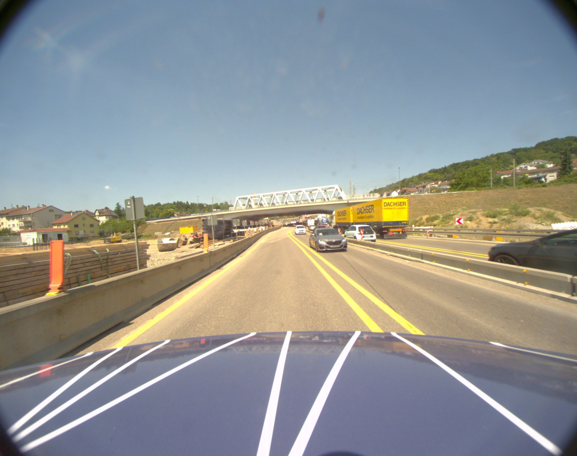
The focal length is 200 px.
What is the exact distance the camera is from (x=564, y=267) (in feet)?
13.9

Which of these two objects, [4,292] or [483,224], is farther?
[483,224]

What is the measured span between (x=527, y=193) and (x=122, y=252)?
2624 inches

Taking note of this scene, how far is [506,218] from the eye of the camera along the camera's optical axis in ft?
88.4

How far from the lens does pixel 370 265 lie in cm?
830

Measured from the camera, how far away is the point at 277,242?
72.5ft

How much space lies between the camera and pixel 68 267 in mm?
5680

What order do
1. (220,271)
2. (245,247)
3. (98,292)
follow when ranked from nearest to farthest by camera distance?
(98,292) → (220,271) → (245,247)

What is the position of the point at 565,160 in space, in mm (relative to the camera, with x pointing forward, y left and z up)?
(70493, -96017, 24214)

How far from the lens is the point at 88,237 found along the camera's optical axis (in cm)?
7974

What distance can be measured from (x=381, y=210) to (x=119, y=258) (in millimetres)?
19294

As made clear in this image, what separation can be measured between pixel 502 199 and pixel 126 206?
62381 millimetres

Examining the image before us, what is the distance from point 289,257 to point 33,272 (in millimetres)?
9093

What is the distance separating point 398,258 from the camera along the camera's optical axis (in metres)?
9.03

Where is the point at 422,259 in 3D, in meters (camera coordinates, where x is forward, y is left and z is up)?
(7.63, -5.02, -1.09)

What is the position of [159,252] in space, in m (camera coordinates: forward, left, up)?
(20.73, 13.28, -2.27)

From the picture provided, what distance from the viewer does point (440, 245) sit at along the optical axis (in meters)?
14.0

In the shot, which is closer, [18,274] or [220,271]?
[18,274]

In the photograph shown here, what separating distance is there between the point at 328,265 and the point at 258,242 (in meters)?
14.6

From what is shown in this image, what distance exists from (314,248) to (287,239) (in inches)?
477

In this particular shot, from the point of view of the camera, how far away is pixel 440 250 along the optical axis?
38.3 ft

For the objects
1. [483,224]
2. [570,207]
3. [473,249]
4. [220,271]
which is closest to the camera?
[220,271]

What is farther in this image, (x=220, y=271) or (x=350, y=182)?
(x=350, y=182)
